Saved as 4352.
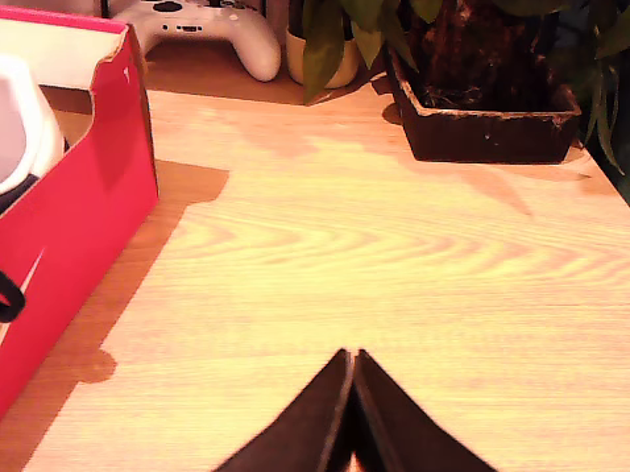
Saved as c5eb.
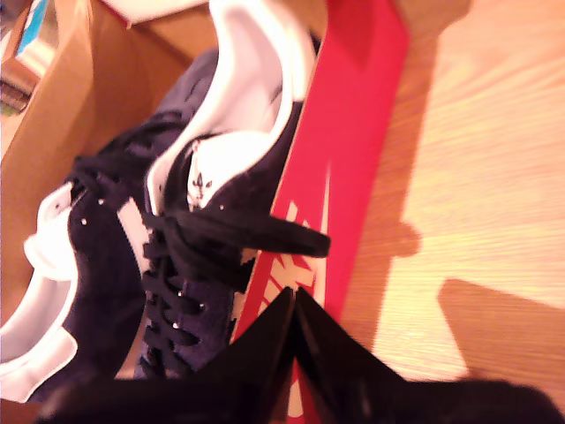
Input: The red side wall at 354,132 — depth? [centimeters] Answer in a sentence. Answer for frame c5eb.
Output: The depth is 21.7 cm.
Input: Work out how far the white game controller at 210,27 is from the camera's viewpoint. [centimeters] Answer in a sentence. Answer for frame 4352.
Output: Its depth is about 53.4 cm.
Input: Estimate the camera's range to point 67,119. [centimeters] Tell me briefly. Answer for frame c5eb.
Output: Around 28.0 cm.
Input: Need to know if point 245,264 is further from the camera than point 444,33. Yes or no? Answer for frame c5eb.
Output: No
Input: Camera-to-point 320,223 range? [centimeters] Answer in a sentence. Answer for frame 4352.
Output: The depth is 37.6 cm.
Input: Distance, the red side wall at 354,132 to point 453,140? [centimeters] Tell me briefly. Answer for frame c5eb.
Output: Somewhere around 5.5 cm.
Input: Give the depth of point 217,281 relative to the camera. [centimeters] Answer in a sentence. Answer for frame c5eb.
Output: That's 17.2 cm.
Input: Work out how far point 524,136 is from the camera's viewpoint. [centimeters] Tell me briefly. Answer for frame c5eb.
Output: Roughly 19.9 cm.
